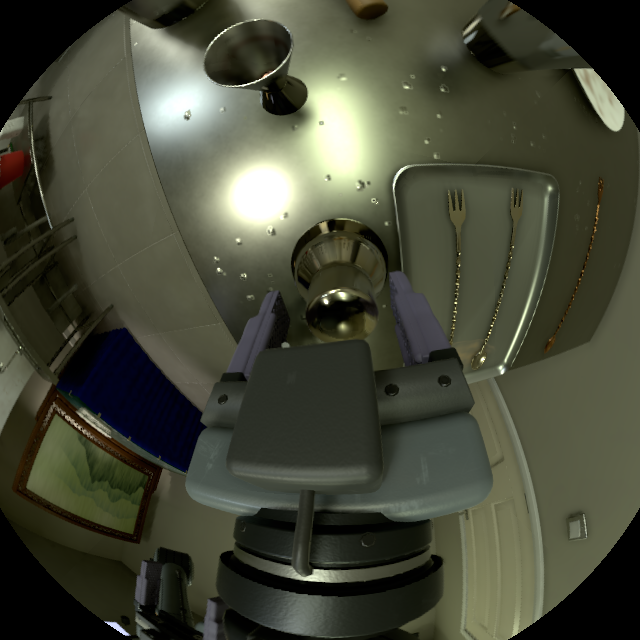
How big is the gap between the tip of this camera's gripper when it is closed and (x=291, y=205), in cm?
9.0

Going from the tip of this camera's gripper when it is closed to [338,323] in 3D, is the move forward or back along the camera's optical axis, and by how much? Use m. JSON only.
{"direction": "back", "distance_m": 0.026}

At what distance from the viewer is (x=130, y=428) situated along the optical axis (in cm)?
119.4

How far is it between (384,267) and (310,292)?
0.066 meters

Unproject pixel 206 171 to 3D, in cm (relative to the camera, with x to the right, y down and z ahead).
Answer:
(-10.1, -13.2, 15.0)

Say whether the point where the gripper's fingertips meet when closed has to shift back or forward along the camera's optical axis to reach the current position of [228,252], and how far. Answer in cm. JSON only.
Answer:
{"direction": "forward", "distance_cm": 4.5}

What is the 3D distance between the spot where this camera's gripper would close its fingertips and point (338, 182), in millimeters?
96

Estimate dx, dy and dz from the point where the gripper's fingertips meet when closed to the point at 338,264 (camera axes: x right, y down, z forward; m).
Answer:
(0.001, -0.021, -0.011)

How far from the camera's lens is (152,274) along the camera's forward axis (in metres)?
1.065

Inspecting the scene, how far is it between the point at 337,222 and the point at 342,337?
0.292ft

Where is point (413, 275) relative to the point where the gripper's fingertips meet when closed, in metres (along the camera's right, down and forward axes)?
(0.081, -0.028, 0.048)

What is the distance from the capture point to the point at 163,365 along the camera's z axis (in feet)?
5.405

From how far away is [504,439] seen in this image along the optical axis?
0.629 meters

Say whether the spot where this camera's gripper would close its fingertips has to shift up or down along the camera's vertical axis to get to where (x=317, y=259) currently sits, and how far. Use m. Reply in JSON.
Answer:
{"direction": "up", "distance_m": 0.026}

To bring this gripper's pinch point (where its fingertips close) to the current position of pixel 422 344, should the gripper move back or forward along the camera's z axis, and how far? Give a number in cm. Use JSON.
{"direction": "back", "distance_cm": 6.8}

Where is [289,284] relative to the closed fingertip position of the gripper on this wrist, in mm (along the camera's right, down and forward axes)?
(-42, -20, 65)

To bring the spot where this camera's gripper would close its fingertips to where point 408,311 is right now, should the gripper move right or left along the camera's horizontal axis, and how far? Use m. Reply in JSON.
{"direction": "right", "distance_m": 0.033}

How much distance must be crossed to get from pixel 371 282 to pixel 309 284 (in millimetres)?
45

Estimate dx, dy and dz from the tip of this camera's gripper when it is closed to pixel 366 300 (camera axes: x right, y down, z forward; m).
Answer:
(0.014, 0.005, -0.034)

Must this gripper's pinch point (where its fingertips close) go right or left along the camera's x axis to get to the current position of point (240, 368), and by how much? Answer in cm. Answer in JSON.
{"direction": "left", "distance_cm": 5.0}
